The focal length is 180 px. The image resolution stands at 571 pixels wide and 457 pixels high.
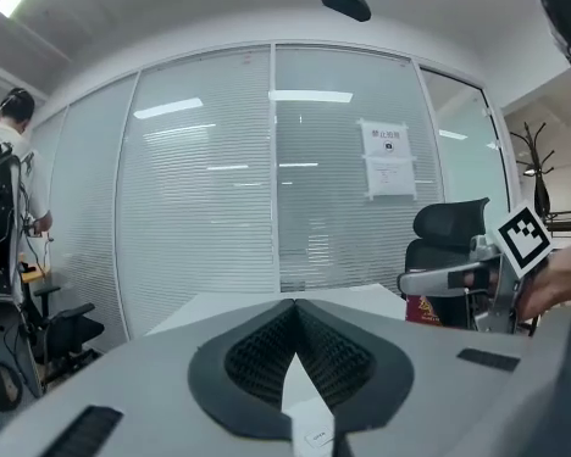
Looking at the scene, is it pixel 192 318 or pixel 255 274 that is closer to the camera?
pixel 192 318

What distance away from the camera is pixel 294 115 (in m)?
0.96

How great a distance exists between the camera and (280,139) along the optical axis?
3.175ft

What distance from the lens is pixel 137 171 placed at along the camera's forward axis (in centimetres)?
99.9

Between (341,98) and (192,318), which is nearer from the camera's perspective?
(192,318)

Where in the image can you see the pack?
(311, 435)

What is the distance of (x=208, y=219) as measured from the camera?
39.18 inches

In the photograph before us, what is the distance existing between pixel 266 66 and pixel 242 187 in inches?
33.39

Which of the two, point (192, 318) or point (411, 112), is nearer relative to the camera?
point (192, 318)

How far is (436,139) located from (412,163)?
31.3 centimetres

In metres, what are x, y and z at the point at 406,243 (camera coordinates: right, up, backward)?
(0.723, -0.100, -0.978)

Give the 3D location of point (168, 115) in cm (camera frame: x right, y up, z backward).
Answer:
(-78.6, 73.2, -98.2)

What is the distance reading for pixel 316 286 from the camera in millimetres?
994

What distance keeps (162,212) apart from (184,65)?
1099mm

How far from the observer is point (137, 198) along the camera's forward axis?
100.5cm

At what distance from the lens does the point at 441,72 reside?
3.076 ft

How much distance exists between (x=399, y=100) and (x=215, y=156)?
4.163 feet

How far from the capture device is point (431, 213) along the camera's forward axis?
0.62 meters
